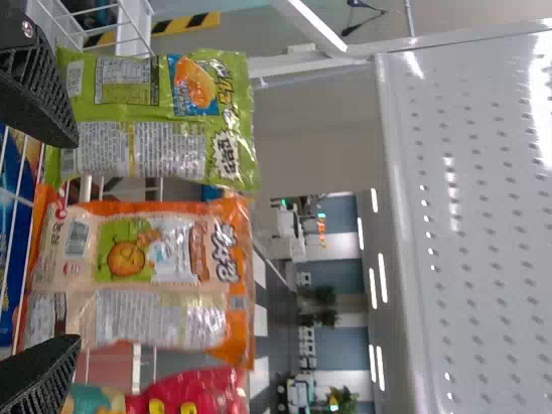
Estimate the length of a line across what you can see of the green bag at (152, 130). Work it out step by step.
Actual size ≈ 12.1 cm
Edges: (152, 176), (154, 56)
Size in the image = sqrt((154 - 152)^2 + (176 - 56)^2) = 120 px
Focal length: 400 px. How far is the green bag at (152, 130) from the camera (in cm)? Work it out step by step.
Depth = focal length * actual size / size in the image = 400 * 12.1 / 120 = 40.3 cm
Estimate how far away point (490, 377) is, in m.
0.331
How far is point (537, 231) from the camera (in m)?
0.350
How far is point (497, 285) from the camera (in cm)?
34.7
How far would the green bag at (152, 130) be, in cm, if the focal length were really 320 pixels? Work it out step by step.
Depth = focal length * actual size / size in the image = 320 * 12.1 / 120 = 32.3 cm
